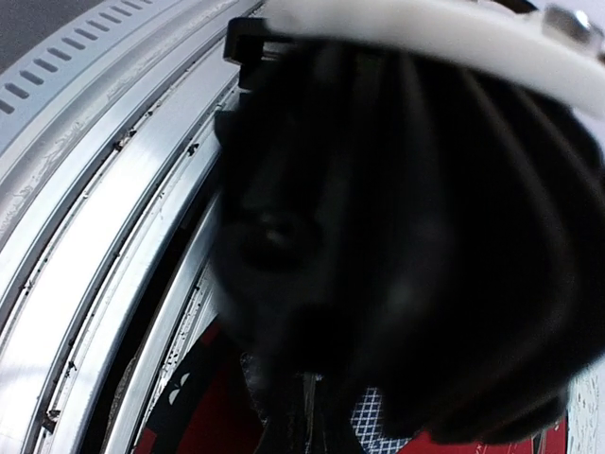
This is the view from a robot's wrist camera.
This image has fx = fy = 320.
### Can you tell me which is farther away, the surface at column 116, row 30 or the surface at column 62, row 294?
The surface at column 116, row 30

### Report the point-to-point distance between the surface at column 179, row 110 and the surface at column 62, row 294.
4.2 inches

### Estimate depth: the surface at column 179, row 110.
6.0 inches

